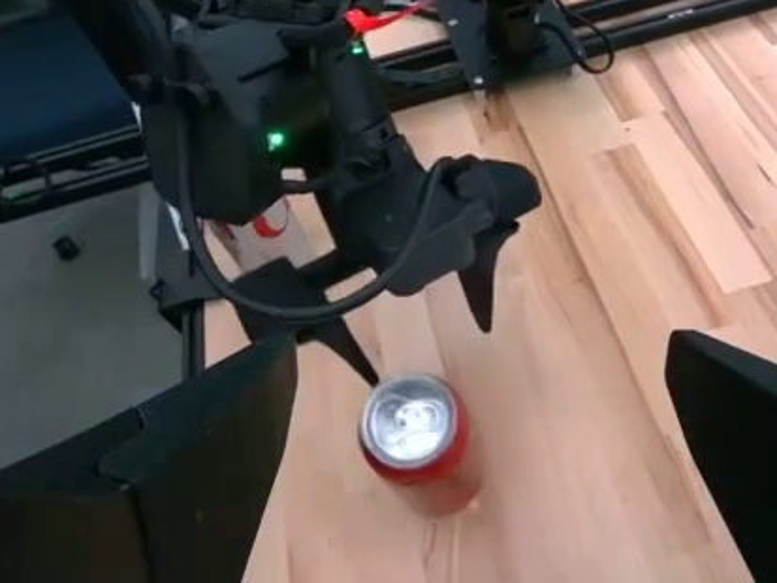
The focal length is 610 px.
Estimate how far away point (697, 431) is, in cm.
9.7
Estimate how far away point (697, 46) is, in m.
0.649
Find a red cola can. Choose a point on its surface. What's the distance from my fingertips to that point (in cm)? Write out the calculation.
Where the fingertips would meet: pixel (489, 352), depth ≈ 10.9 cm
Red cola can: pixel (418, 448), depth ≈ 32.6 cm
Ahead = object depth - fingertip depth = 32.6 - 10.9 = 21.7 cm
Right of the fingertips ≈ -1.7 cm
Down from the fingertips ≈ 8.8 cm
Distance = sqrt(ahead^2 + right^2 + down^2) = sqrt(21.7^2 + (-1.7)^2 + 8.8^2) = 23.5 cm
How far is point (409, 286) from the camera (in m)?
0.296
